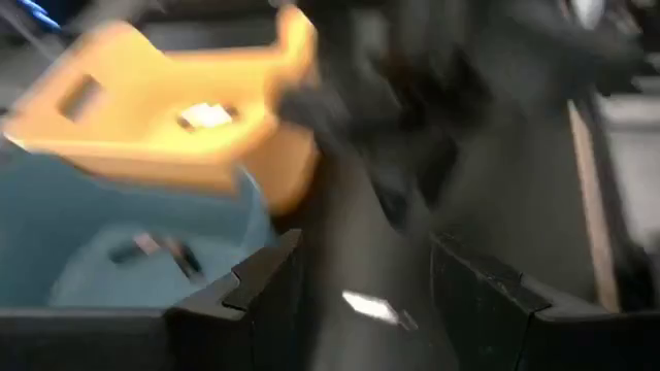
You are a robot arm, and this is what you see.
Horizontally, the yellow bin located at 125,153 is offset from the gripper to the left.
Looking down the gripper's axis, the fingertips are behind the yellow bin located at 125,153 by 14.7 centimetres.
